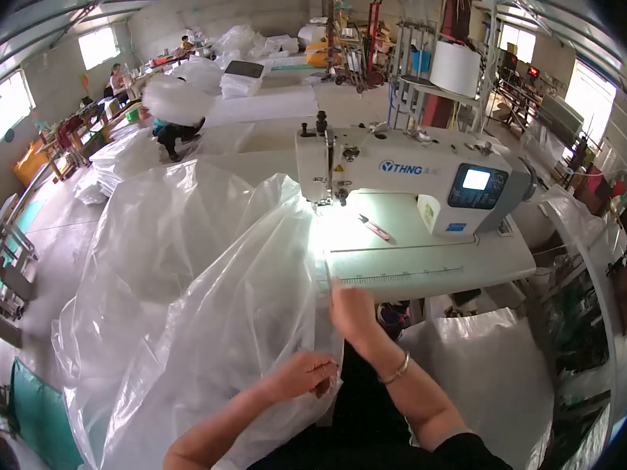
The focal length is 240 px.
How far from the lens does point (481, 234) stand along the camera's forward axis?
531mm

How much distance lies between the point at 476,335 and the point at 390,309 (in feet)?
1.287

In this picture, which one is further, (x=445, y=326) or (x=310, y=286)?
(x=445, y=326)

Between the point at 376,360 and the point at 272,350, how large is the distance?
0.611 ft

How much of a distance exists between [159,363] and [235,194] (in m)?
0.427

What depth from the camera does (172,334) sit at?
323 millimetres

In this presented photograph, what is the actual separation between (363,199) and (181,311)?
49.4cm

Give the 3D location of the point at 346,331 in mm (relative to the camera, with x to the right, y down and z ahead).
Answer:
(53, 152, 357)

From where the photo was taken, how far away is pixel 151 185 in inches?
22.27

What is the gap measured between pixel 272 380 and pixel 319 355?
89 mm

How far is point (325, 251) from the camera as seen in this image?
51.0 centimetres

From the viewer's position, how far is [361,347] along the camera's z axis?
34.2 centimetres

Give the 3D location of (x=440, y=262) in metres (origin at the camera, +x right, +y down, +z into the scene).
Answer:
(0.289, 0.060, 0.489)

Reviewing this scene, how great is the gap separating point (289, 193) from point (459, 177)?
374mm

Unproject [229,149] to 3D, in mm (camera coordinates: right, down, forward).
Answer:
(-772, -796, 2031)

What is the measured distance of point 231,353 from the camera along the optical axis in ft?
1.326

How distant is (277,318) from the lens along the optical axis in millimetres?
408

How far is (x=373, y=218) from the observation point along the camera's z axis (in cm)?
56.7

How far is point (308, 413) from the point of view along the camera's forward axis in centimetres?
31.1
